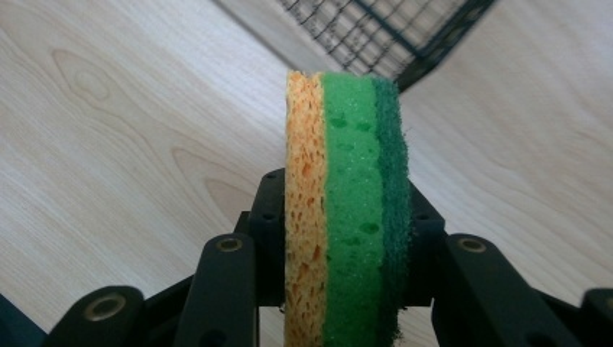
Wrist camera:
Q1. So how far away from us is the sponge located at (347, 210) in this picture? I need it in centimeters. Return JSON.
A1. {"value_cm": 6}

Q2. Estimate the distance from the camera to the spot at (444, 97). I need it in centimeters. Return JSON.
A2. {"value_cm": 20}

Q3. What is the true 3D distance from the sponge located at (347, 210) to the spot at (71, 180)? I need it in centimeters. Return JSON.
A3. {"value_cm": 20}

